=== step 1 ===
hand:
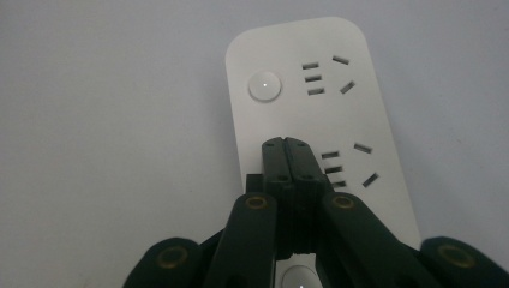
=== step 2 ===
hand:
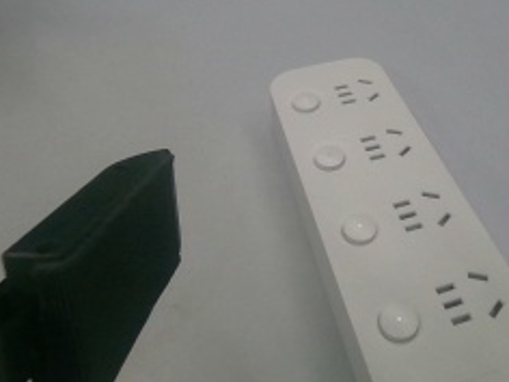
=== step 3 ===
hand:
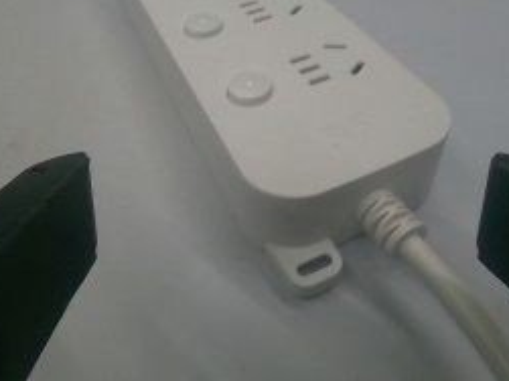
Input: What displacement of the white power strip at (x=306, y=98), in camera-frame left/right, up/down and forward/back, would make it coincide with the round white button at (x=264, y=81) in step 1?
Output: 19 mm left, 8 mm up, 2 mm forward
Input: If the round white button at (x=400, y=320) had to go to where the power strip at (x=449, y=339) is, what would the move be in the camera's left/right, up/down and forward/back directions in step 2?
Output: 17 mm right, 5 mm down, 4 mm back
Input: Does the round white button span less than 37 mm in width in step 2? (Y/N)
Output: Y
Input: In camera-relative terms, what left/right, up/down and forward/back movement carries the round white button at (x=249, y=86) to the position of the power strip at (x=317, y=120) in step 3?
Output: 19 mm right, 12 mm down, 10 mm back
